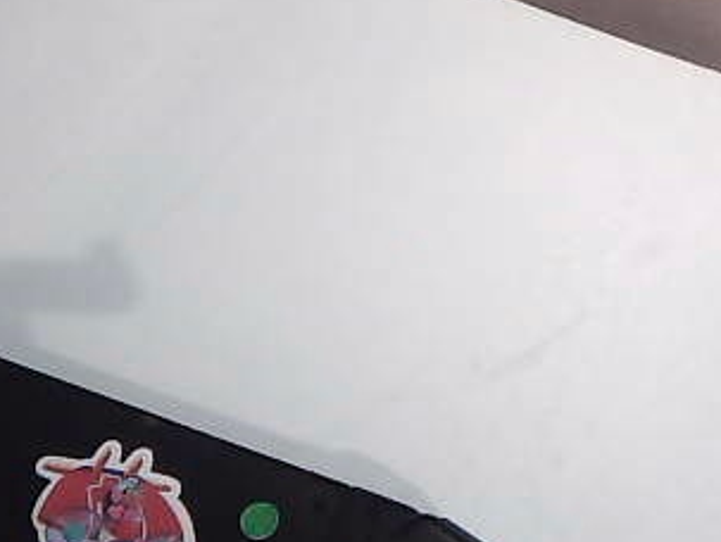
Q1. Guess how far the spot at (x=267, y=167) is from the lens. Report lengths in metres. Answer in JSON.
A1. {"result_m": 0.371}

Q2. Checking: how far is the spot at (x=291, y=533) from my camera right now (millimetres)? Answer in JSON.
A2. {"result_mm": 286}

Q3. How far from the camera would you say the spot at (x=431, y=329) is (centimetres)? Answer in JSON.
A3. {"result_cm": 33.7}

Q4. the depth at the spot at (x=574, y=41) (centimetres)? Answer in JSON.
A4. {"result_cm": 37.9}

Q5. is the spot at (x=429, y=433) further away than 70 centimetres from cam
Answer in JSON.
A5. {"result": false}

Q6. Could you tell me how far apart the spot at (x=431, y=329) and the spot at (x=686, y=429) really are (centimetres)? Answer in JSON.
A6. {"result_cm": 8.1}

